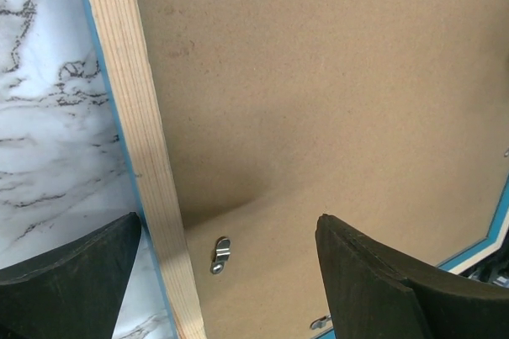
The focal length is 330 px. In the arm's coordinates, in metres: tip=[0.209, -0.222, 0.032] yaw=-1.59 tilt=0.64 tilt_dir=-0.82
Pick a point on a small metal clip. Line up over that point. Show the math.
Small metal clip: pixel (220, 255)
Where the gripper would land: (213, 207)
Gap right in the picture ≈ 0.003 m
Gap up in the picture ≈ -0.031 m
Picture right, in the arm's axes = (cos(yaw), sin(yaw)) = (cos(-1.59), sin(-1.59)) = (-0.019, -1.000)
Picture up, in the arm's axes = (-sin(yaw), cos(yaw)) = (1.000, -0.019)
Move = gap right × picture right + gap up × picture up = 0.003 × (-0.019, -1.000) + (-0.031) × (1.000, -0.019) = (-0.031, -0.002) m
Goal = tip + move = (0.209, -0.222) + (-0.031, -0.002) = (0.178, -0.224) m
Distance to move = √((-0.031)² + (-0.002)²) = 0.031 m
Lined up already (within 0.02 m)? 0.031 ≥ 0.02, so no
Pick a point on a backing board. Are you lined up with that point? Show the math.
Backing board: pixel (324, 103)
Where the gripper would land: (213, 207)
Gap right in the picture ≈ 0.063 m
Gap up in the picture ≈ 0.045 m
Picture right, in the arm's axes = (cos(yaw), sin(yaw)) = (cos(-1.59), sin(-1.59)) = (-0.019, -1.000)
Picture up, in the arm's axes = (-sin(yaw), cos(yaw)) = (1.000, -0.019)
Move = gap right × picture right + gap up × picture up = 0.063 × (-0.019, -1.000) + 0.045 × (1.000, -0.019) = (0.044, -0.064) m
Goal = tip + move = (0.209, -0.222) + (0.044, -0.064) = (0.253, -0.286) m
Distance to move = √(0.044² + (-0.064)²) = 0.078 m
Lined up (within 0.02 m)? 0.078 ≥ 0.02, so no
